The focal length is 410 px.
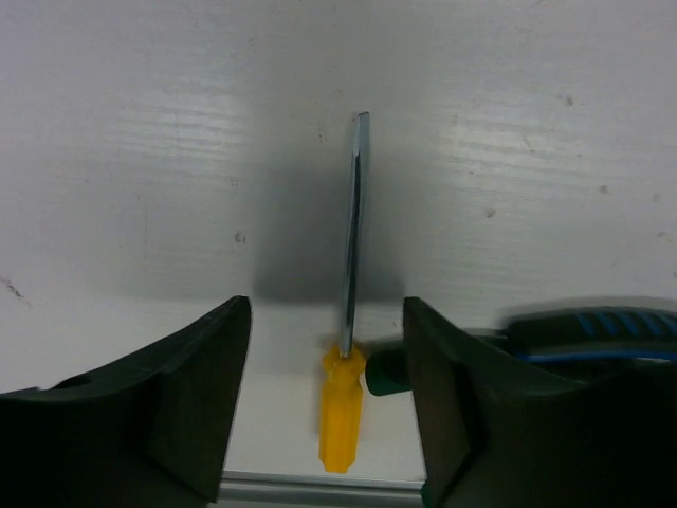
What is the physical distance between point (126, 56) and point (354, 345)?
125 mm

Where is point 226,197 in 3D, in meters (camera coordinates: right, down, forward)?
(-0.038, -0.021, 0.137)

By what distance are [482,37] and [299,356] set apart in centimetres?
13.1

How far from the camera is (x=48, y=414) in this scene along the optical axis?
0.048 m

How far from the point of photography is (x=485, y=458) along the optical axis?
0.211 feet

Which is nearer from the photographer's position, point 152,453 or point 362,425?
point 152,453

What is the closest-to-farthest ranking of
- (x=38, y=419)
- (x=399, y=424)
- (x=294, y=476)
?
(x=38, y=419) < (x=399, y=424) < (x=294, y=476)

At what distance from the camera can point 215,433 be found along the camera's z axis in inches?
4.25

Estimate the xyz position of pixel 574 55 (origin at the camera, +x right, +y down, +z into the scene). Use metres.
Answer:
(0.064, -0.056, 0.111)

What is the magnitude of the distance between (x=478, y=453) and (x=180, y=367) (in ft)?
0.194

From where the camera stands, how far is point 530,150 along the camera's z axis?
125mm

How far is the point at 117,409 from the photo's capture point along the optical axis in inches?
2.44

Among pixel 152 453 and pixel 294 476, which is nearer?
pixel 152 453

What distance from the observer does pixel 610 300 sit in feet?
0.503

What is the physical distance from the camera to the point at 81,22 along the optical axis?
0.111 metres

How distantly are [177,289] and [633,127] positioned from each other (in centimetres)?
16.1

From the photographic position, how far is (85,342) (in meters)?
0.174

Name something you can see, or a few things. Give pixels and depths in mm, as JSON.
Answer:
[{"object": "screwdriver", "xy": [341, 407], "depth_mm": 173}]
